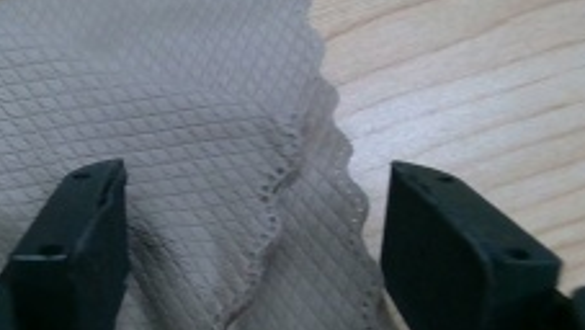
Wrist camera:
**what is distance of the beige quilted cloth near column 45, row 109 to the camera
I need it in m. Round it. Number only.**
0.10

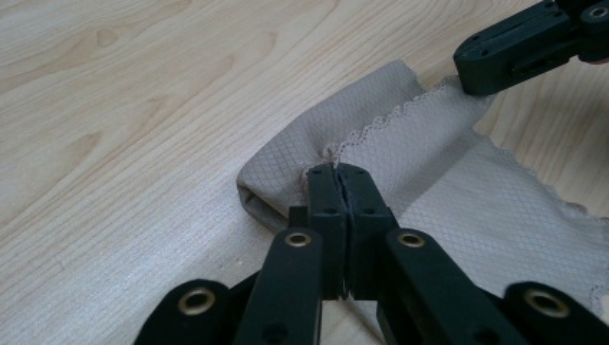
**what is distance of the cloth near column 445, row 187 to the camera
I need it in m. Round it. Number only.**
0.15

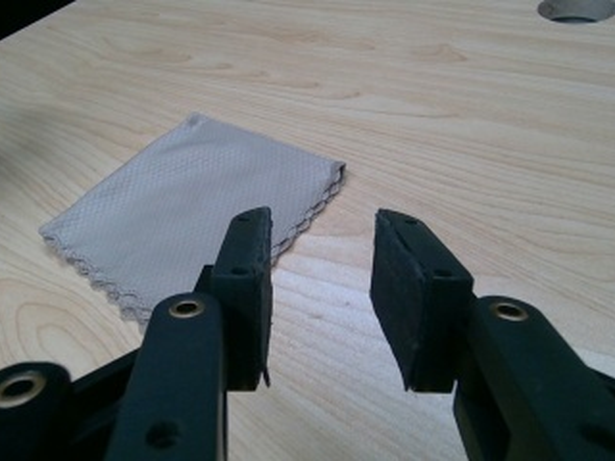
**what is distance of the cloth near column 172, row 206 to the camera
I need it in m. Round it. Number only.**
0.23

